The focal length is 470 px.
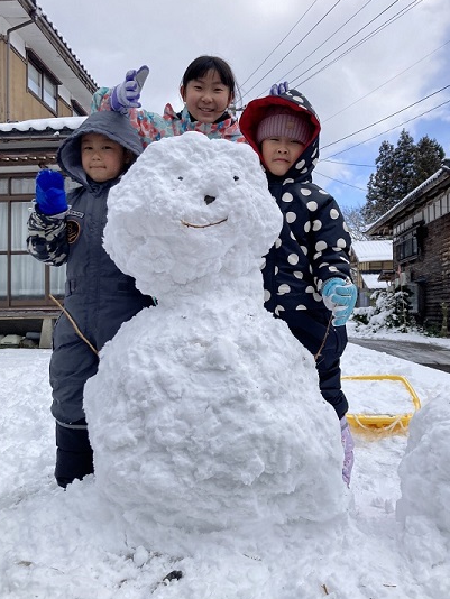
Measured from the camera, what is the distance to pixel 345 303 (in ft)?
5.22

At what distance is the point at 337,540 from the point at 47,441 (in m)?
1.98

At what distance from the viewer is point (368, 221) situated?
32.3 meters

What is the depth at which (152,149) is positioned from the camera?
135 centimetres

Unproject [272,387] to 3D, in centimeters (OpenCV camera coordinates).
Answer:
(12, 23, 124)

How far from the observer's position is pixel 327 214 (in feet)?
5.93

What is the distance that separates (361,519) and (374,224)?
53.9ft

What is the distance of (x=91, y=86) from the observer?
11.3 meters

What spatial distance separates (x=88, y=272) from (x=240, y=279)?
0.66m

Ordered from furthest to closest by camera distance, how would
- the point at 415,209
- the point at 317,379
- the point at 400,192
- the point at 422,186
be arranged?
1. the point at 400,192
2. the point at 415,209
3. the point at 422,186
4. the point at 317,379

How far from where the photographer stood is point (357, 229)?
3377 cm

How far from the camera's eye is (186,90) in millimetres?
1947

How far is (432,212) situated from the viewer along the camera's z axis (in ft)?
45.2

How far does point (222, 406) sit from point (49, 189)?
105 centimetres

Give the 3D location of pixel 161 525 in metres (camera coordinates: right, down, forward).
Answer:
(-0.16, 0.58, 1.22)

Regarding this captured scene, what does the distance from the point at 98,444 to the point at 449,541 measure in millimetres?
922

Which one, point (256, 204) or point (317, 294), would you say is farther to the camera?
point (317, 294)

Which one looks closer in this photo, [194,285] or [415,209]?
[194,285]

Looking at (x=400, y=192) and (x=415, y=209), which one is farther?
(x=400, y=192)

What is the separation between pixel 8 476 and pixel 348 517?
147cm

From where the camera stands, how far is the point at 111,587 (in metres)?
1.11

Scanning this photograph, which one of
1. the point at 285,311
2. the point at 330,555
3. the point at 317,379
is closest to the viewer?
the point at 330,555

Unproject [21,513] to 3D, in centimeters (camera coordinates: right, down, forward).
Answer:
(-61, 64, 143)
